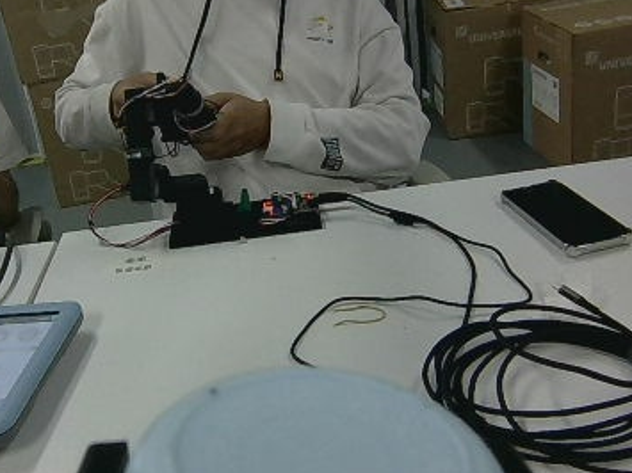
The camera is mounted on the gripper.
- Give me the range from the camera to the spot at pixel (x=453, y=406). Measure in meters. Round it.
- 0.73 meters.
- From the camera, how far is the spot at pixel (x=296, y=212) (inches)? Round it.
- 42 inches.
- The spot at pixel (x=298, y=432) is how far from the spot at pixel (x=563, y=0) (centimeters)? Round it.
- 288 centimeters.
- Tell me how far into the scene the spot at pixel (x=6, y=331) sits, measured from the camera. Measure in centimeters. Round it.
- 86 centimeters.
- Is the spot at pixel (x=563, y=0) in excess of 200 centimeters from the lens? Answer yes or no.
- Yes.
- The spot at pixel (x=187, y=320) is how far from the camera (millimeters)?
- 898 millimeters.
